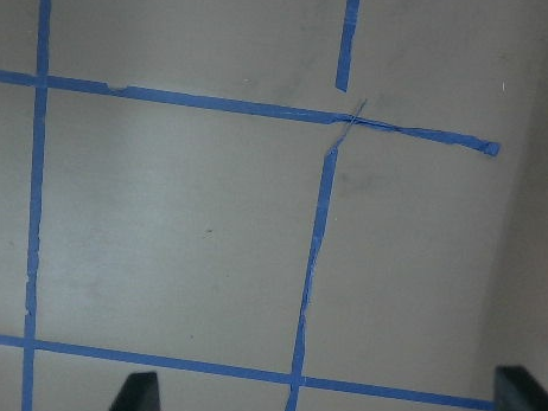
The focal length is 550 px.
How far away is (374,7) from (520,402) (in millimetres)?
356

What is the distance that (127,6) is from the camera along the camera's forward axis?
43.0 cm

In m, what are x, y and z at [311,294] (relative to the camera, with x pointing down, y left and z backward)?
(0.077, -0.032, -0.481)

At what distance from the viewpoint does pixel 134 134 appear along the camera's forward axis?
45.4 cm

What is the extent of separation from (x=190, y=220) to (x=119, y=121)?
0.101 m

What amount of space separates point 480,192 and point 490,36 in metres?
0.126

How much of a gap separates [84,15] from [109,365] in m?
0.304

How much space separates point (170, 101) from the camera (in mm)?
446

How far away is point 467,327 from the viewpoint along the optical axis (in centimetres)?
48.2

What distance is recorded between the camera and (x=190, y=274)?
481 mm

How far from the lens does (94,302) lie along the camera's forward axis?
491mm

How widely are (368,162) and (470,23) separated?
5.30 inches

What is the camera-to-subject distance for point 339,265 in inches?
18.63

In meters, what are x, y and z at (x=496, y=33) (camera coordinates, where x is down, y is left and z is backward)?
(-0.135, -0.174, -0.423)

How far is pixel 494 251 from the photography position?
465 mm

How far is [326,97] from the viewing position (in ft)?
1.445

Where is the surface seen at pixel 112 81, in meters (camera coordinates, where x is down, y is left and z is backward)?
(-0.101, 0.131, -0.445)

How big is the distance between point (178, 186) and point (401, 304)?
0.712 feet

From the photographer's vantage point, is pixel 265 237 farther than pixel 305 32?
Yes

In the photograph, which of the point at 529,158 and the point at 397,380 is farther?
the point at 397,380
